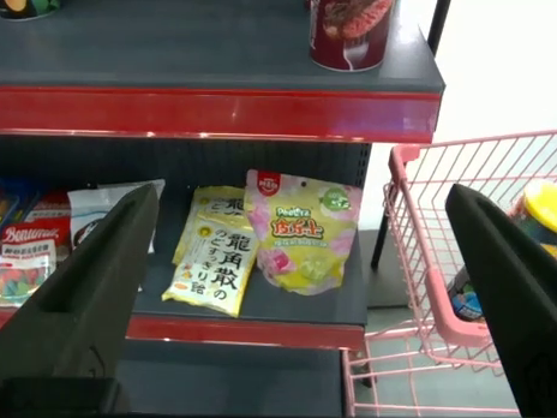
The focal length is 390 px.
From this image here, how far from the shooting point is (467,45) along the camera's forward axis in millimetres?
2372

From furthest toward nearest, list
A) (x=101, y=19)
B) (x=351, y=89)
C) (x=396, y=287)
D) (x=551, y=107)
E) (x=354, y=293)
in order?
(x=551, y=107) > (x=396, y=287) > (x=354, y=293) > (x=101, y=19) > (x=351, y=89)

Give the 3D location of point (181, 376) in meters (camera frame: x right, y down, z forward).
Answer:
(-0.235, 0.407, 0.943)

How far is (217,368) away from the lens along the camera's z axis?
95.5 centimetres

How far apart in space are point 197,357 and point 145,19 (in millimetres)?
796

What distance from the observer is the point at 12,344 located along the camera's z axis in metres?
0.069

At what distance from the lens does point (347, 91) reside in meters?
0.317

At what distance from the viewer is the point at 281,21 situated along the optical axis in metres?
0.412

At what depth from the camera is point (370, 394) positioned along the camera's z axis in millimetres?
1013

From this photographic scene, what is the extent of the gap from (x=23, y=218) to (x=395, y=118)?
0.723 meters

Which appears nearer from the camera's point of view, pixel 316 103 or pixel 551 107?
pixel 316 103

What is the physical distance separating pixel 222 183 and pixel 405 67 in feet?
1.698

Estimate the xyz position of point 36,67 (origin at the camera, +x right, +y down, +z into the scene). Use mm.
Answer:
(-215, -125, 344)

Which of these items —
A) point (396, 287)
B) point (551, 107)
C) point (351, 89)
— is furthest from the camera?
point (551, 107)

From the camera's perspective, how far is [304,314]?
0.632 m

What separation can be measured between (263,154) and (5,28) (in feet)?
1.412

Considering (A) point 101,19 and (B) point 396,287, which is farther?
(B) point 396,287

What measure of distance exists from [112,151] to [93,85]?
0.462 m

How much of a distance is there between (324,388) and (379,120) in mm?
780

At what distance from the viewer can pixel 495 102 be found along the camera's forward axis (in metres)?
2.021

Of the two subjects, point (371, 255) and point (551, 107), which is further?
point (551, 107)

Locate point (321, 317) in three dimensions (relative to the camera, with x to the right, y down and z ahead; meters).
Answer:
(0.067, 0.174, 0.627)

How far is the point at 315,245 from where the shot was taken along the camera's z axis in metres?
0.591
